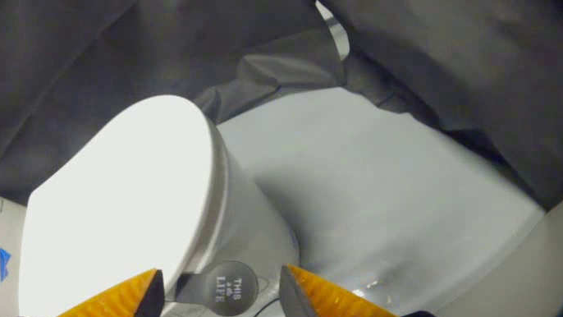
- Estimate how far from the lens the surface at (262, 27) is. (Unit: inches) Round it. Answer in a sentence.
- The range from the camera to the surface at (262, 27) is 27in.
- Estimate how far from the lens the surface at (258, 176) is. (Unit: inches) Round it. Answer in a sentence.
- The range from the camera to the surface at (258, 176) is 26in.
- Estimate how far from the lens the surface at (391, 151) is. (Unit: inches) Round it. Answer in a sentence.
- The range from the camera to the surface at (391, 151) is 22in.
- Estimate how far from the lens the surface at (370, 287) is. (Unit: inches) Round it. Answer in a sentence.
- The range from the camera to the surface at (370, 287) is 15in.
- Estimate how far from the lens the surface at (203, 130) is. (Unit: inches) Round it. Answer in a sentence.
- The range from the camera to the surface at (203, 130) is 10in.
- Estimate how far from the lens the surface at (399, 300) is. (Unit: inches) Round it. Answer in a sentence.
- The range from the camera to the surface at (399, 300) is 14in.
